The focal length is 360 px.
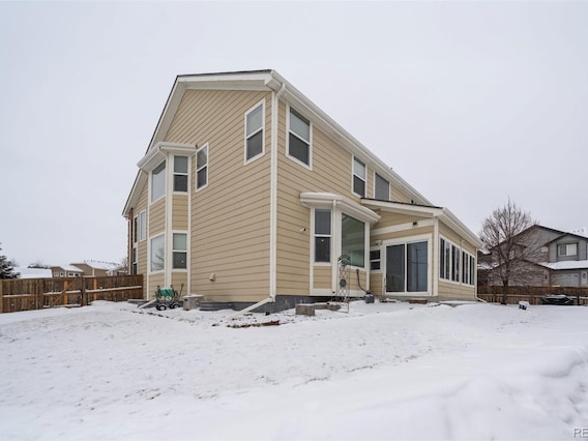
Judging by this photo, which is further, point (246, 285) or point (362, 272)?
point (362, 272)

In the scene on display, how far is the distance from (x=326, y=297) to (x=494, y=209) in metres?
17.1

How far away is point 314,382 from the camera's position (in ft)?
12.8

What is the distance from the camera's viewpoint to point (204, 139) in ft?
41.3

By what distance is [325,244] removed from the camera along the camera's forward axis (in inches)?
403

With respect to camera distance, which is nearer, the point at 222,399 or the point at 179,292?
the point at 222,399

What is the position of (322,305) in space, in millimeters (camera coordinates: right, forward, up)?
(718, 9034, -2133)

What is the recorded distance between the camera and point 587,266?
97.3 ft

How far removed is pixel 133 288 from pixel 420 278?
479 inches

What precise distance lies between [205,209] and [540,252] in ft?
68.2

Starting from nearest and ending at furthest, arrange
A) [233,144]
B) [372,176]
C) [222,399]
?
[222,399], [233,144], [372,176]

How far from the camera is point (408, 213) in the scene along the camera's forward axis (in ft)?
39.1

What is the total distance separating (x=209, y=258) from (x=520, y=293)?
19558 mm

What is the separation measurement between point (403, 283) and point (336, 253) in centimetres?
312

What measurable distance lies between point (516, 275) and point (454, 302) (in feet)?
36.8

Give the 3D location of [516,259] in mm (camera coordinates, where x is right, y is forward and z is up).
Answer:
(12222, 19440, -2129)

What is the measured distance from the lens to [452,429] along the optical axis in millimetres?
2442

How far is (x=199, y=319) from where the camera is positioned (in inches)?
330

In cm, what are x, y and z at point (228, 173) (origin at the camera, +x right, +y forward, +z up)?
(-197, 1102, 143)

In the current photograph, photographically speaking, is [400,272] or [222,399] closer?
[222,399]

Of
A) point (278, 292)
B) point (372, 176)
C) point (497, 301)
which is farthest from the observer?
point (497, 301)

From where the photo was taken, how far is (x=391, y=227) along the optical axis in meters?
12.3

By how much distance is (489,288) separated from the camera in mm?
22055
